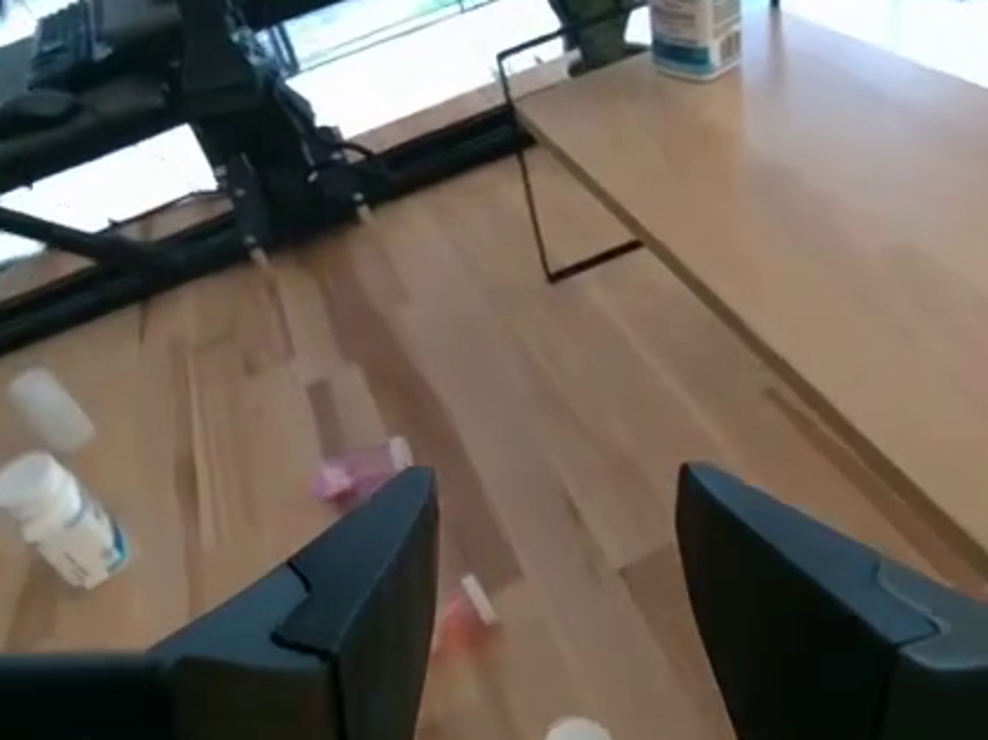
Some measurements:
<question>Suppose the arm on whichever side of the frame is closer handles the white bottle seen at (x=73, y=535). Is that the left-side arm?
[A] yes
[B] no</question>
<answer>[A] yes</answer>
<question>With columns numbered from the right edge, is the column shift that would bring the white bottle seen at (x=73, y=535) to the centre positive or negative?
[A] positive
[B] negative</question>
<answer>[B] negative</answer>
